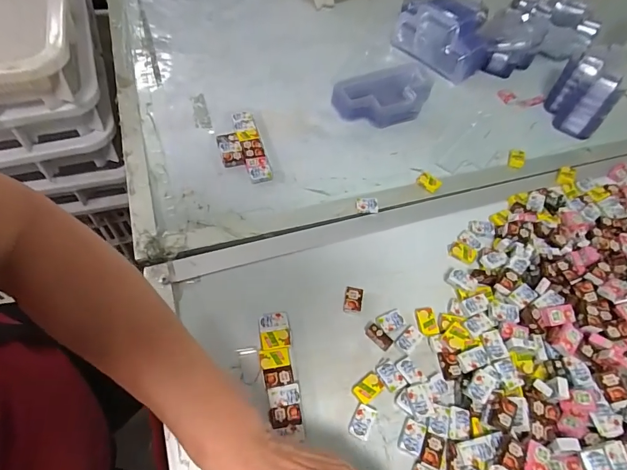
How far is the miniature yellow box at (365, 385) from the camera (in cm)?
34.0
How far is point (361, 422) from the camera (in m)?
0.323
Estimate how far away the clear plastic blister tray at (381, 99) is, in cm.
53.4
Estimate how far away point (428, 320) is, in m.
0.374
